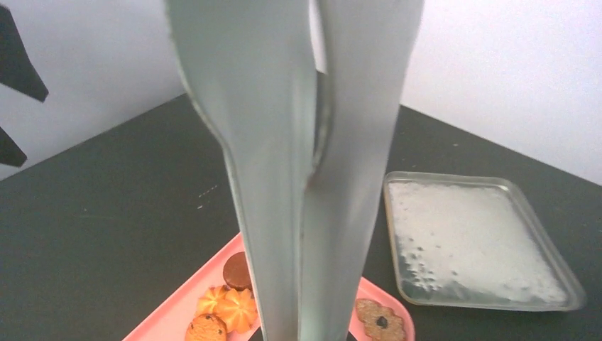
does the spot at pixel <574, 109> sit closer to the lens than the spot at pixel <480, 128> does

Yes

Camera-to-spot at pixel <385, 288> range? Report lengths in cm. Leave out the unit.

34

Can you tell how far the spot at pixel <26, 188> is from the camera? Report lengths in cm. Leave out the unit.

46

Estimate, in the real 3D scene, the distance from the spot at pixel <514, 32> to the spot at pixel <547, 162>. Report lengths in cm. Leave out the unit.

21

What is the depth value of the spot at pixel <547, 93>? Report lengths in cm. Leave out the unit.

44

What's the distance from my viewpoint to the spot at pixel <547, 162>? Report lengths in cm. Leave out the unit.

49

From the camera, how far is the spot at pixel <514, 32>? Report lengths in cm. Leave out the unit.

43

